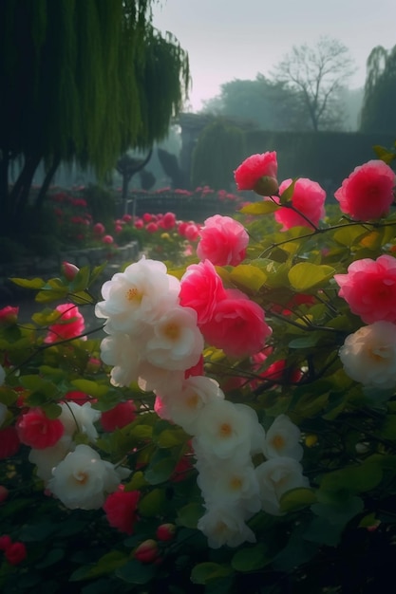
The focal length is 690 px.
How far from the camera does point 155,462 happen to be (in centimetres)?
123

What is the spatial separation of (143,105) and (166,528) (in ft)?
41.5

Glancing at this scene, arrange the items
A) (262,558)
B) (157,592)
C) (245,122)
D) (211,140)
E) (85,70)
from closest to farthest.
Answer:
(262,558) < (157,592) < (85,70) < (211,140) < (245,122)

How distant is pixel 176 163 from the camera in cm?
3834

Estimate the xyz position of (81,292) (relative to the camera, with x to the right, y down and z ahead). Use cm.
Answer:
(-26, -1, 152)

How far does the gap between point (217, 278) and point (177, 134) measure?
263 ft

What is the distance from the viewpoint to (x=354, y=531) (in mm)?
1155

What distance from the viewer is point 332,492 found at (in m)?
1.00

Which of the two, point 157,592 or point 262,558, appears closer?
point 262,558

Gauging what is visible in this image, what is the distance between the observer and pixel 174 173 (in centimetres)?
3850

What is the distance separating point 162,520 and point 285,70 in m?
46.9

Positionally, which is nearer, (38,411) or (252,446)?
(252,446)

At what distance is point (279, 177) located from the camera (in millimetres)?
36000

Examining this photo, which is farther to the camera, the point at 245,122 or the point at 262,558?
the point at 245,122

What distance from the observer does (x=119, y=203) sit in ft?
58.5

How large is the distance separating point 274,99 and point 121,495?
156ft

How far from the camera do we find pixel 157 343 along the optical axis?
3.55 ft

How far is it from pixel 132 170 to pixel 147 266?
1847cm

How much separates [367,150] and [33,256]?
25975mm

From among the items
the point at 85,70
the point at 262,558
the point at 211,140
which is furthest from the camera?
the point at 211,140

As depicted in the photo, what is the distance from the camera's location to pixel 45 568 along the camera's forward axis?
4.95 feet

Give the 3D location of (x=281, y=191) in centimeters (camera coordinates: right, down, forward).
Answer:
(18, -23, 150)

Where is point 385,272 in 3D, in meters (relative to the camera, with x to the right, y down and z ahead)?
(0.30, -0.04, 1.10)
